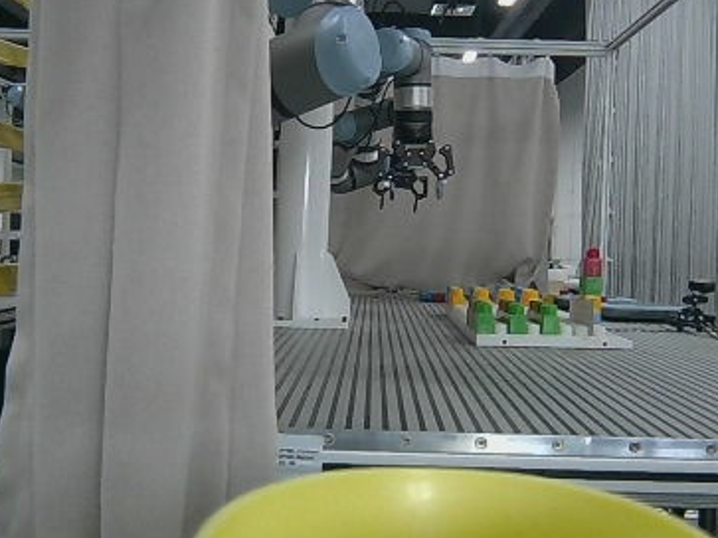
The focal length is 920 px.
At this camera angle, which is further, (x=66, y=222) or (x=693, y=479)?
(x=693, y=479)

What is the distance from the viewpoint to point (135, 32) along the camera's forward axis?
34.12 inches

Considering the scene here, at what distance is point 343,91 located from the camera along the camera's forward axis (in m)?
1.25

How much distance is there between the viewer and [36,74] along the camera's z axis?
89.4 centimetres

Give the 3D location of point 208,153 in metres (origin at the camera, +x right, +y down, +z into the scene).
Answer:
(-0.145, -0.112, 0.890)

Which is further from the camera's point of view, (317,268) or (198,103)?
(317,268)

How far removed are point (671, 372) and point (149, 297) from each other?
917 millimetres

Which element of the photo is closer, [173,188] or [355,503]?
[355,503]

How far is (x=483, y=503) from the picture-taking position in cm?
17.4

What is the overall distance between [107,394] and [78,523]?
0.13m

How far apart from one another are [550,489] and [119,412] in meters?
0.73

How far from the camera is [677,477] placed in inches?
37.42

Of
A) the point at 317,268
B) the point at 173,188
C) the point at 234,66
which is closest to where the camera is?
the point at 173,188

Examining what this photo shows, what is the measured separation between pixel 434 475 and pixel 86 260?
753 millimetres

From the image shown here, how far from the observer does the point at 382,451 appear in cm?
94.9

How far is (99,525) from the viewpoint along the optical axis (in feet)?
2.88

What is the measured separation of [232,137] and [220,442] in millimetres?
305

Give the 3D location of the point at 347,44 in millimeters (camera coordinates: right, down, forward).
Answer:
(-16, -299, 1222)

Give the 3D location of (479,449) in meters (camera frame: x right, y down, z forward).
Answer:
(0.125, 0.187, 0.950)

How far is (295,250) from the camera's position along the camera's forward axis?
6.605 feet

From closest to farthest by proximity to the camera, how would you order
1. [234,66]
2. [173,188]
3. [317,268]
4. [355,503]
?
1. [355,503]
2. [173,188]
3. [234,66]
4. [317,268]

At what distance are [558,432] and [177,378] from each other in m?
0.41

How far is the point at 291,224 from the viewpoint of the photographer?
2.03m
